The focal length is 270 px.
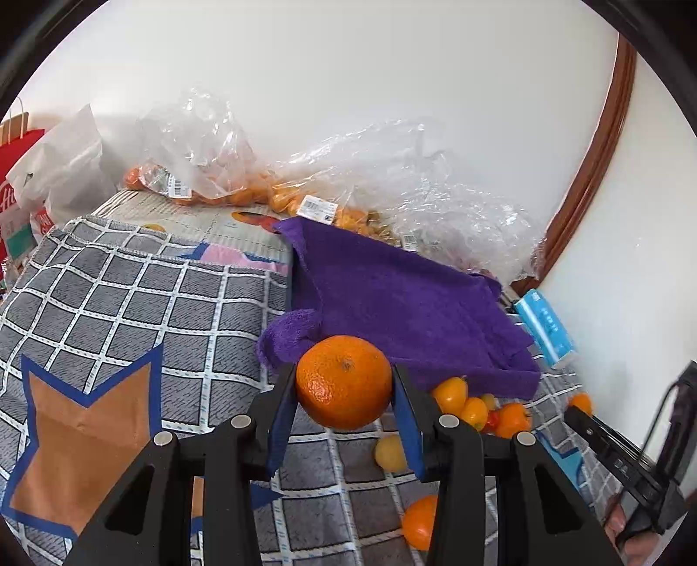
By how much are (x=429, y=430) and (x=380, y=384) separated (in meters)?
0.033

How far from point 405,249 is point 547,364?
32.8 cm

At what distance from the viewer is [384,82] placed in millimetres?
345

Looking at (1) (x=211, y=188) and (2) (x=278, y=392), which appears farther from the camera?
(1) (x=211, y=188)

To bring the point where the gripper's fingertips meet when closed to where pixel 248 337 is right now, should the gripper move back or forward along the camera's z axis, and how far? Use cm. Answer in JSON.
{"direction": "forward", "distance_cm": 6.1}

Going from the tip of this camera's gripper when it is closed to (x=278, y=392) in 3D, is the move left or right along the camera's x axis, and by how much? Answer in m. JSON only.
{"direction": "left", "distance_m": 0.024}

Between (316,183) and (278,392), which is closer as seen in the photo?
(278,392)

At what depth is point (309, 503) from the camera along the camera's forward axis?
0.123m

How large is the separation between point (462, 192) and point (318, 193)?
0.753 feet

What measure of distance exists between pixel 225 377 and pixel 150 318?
8.1 cm

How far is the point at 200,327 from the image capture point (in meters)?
0.184

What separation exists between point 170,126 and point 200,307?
201 mm

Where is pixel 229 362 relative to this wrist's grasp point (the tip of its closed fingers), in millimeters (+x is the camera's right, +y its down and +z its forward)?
(-79, 6, 40)

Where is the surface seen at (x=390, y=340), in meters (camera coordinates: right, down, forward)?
(0.045, 0.037, 0.261)

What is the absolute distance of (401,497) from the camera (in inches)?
5.64

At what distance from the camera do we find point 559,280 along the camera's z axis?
0.577 meters

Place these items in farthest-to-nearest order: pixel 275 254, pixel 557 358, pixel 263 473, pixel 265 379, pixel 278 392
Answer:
1. pixel 557 358
2. pixel 275 254
3. pixel 265 379
4. pixel 278 392
5. pixel 263 473

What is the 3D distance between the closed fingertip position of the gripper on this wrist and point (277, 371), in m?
0.066

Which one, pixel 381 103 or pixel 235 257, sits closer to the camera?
pixel 235 257

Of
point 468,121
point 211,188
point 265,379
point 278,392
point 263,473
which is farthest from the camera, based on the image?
point 468,121

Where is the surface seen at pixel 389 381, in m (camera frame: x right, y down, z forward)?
(0.018, 0.032, 0.106)

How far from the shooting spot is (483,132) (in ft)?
1.359

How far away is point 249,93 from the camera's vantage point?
0.325 meters

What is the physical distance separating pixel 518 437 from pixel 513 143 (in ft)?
2.066

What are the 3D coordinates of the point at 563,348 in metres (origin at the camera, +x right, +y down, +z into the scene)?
(0.386, 0.080, 0.351)

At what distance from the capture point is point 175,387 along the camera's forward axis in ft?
0.459

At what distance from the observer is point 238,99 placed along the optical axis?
32.8cm
